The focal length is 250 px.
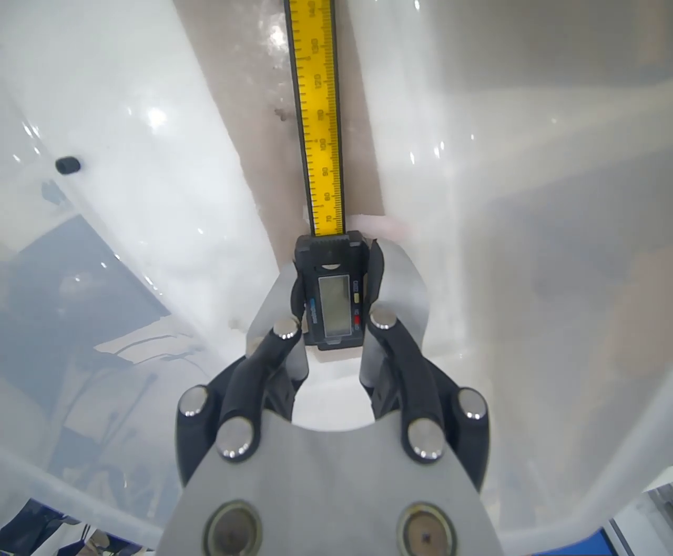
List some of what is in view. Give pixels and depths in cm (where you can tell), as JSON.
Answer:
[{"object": "caliper", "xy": [320, 105], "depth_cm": 8.5}, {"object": "clear bin", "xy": [157, 132]}]

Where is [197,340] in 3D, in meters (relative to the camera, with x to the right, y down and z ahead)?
(-0.093, 0.049, 0.166)

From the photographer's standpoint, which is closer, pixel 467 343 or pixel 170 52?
pixel 170 52

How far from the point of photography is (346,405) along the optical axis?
0.676ft

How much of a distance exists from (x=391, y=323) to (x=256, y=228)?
0.079m

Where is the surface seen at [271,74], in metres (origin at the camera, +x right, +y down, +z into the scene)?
(-0.024, -0.071, 0.090)

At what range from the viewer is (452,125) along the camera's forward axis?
0.097 m

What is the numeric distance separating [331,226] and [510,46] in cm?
9.3

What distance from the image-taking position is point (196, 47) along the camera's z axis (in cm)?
8.5

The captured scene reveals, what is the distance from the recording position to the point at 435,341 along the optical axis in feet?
0.535

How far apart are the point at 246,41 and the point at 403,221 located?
0.093 metres

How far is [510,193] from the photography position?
11.1cm

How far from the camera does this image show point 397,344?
0.260 ft

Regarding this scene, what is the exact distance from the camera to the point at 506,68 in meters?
0.087

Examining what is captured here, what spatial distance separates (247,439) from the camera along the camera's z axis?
0.182 ft

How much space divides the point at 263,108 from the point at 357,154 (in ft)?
0.134

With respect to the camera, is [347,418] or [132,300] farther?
[347,418]

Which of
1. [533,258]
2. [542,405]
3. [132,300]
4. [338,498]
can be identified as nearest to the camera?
[338,498]
